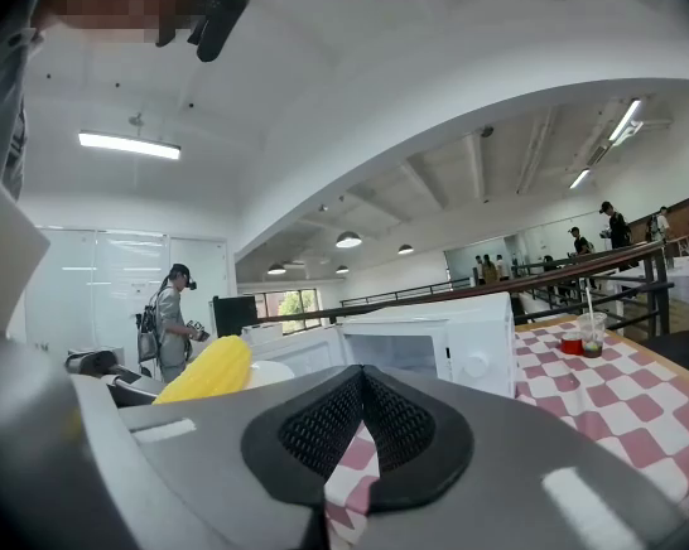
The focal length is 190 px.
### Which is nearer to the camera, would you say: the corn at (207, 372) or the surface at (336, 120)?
the corn at (207, 372)

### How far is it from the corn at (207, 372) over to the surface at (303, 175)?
approx. 2.16 meters

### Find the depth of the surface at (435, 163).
approx. 2.97 meters

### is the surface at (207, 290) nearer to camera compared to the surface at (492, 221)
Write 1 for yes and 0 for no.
1

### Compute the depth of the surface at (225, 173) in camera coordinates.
approx. 2.70 meters

